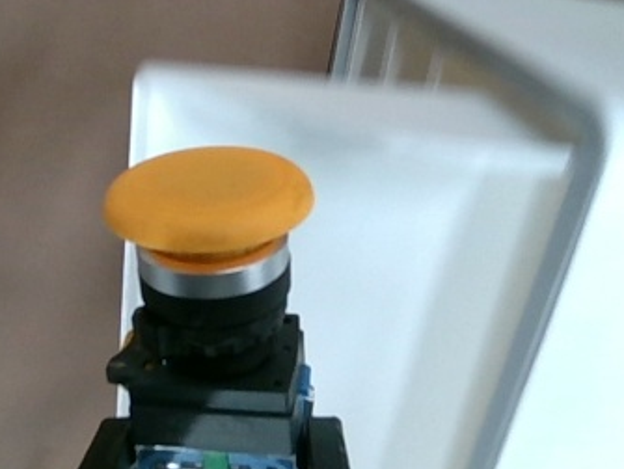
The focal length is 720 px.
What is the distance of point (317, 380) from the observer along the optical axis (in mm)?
272

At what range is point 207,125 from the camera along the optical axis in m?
0.209

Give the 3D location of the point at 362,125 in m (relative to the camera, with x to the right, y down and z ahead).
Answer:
(0.013, -0.029, 0.194)

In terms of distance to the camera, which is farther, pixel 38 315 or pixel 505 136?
pixel 38 315

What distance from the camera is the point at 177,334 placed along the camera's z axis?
13.6 cm

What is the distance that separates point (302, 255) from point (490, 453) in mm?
89

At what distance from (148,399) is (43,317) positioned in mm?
403

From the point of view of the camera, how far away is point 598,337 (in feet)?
0.715

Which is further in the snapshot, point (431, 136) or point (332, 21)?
point (332, 21)

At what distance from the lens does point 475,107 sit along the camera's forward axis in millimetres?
218

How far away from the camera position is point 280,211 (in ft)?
0.429

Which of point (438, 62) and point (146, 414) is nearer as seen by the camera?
point (146, 414)

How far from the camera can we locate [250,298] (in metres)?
0.135

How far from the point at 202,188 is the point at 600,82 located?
0.410ft

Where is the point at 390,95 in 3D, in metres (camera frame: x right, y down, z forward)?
(0.023, -0.042, 0.219)

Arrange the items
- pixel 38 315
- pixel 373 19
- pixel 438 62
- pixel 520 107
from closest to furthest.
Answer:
pixel 520 107 < pixel 438 62 < pixel 373 19 < pixel 38 315

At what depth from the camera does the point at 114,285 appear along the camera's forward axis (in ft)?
1.658

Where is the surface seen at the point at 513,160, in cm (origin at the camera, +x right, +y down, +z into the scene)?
(5.3, -2.0, 19.2)

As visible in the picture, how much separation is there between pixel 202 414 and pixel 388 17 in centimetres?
25.7

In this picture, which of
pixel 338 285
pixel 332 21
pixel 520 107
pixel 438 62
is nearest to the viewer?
pixel 520 107

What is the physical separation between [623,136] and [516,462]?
115 millimetres

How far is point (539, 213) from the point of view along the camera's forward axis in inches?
7.86

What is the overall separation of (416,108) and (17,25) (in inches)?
11.61
